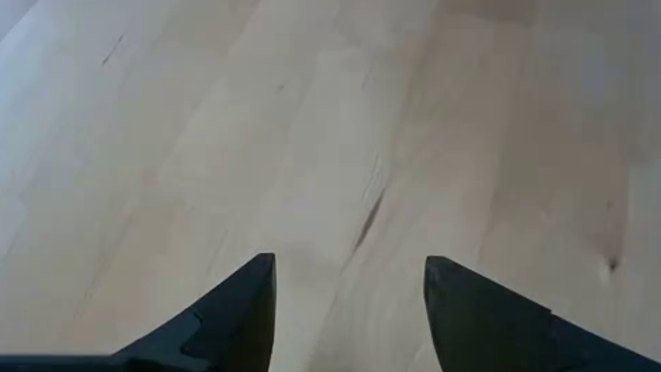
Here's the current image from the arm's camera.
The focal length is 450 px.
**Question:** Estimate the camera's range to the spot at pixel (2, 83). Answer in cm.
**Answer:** 23.2

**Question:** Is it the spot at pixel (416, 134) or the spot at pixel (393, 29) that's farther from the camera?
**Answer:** spot at pixel (393, 29)

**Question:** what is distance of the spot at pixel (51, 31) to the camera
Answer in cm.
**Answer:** 25.0

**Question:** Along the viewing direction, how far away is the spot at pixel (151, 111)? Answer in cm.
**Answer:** 21.5

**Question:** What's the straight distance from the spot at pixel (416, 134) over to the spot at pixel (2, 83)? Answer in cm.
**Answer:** 22.2

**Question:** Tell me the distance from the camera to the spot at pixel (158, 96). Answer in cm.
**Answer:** 22.0

